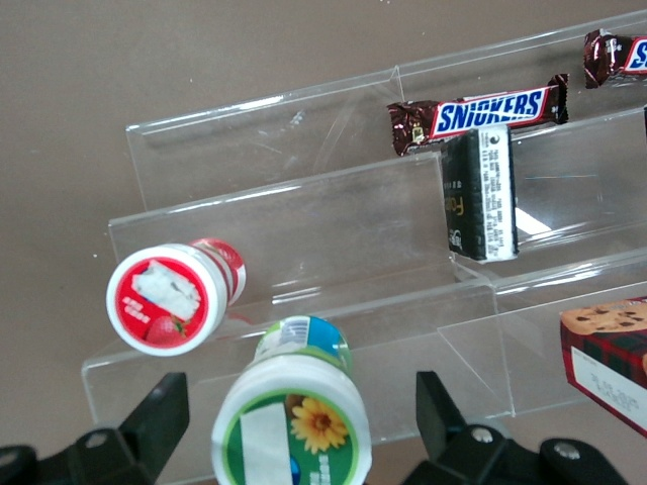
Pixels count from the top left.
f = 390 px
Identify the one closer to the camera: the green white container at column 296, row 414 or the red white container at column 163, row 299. the green white container
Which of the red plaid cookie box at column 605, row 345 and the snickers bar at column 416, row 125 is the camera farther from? the snickers bar
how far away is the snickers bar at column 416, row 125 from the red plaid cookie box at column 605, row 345 20.7 centimeters
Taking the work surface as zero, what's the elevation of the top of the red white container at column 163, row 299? 17.3 centimeters
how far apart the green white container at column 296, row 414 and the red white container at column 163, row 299 9.6 centimeters
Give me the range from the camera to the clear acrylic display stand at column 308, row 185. 27.5 centimeters
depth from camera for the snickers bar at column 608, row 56 30.5 centimeters
